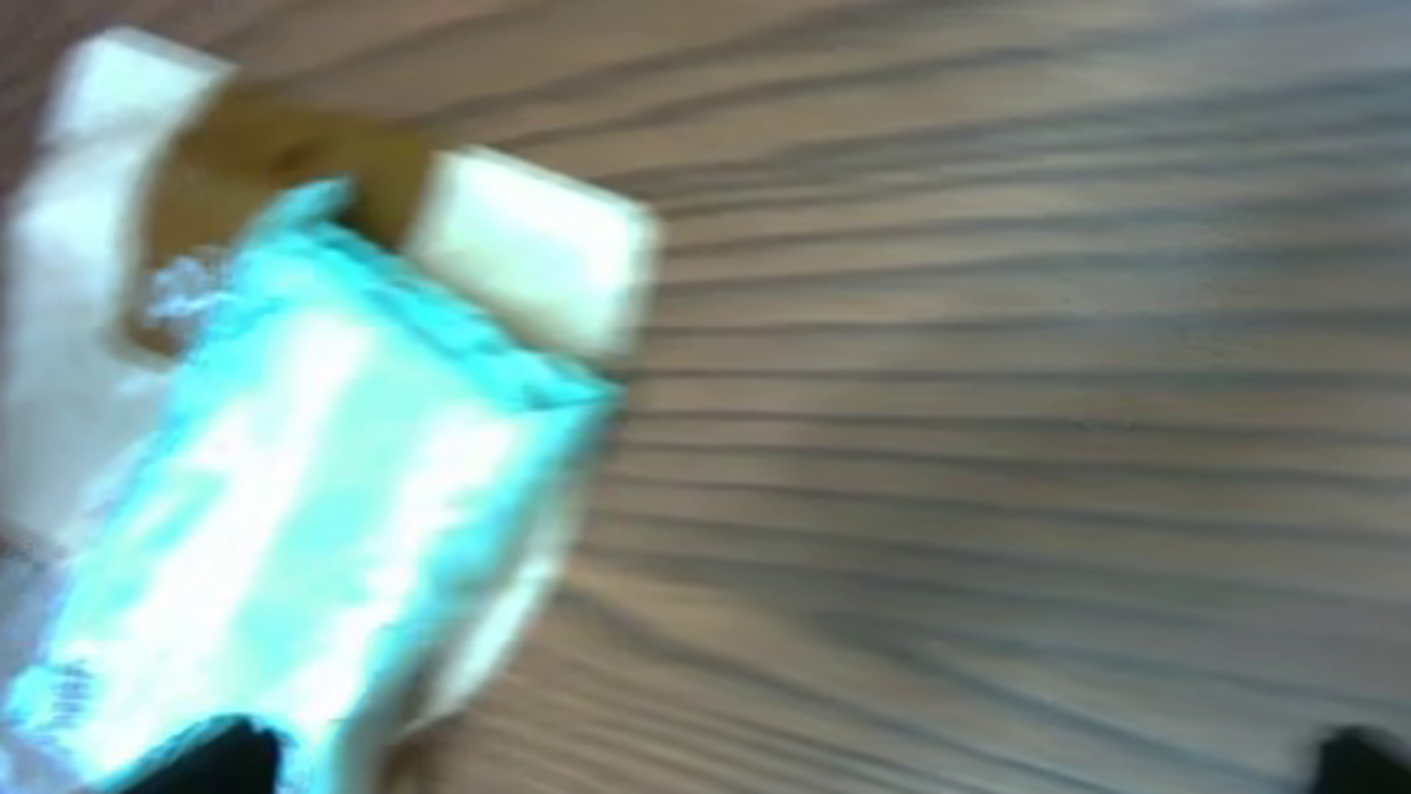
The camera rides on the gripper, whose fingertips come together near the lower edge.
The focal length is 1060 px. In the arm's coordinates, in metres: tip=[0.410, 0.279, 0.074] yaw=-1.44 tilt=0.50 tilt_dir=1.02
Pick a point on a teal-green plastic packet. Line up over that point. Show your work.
Teal-green plastic packet: pixel (360, 446)
Going straight down, the gripper lands at: (1025, 555)
Offset right in the image ≈ -0.105 m
Offset up in the image ≈ 0.015 m
Image right, in the arm's axes = (cos(yaw), sin(yaw)) = (cos(-1.44), sin(-1.44)) = (0.130, -0.991)
Image up, in the arm's axes = (-sin(yaw), cos(yaw)) = (0.991, 0.130)
Move = offset right · image right + offset up · image up = -0.105 · (0.130, -0.991) + 0.015 · (0.991, 0.130) = (0.001, 0.106) m
Goal = tip + move = (0.410, 0.279) + (0.001, 0.106) = (0.411, 0.385) m
Distance to move = √(0.001² + 0.106²) = 0.106 m
Lined up already (within 0.02 m)? 0.106 ≥ 0.02, so no
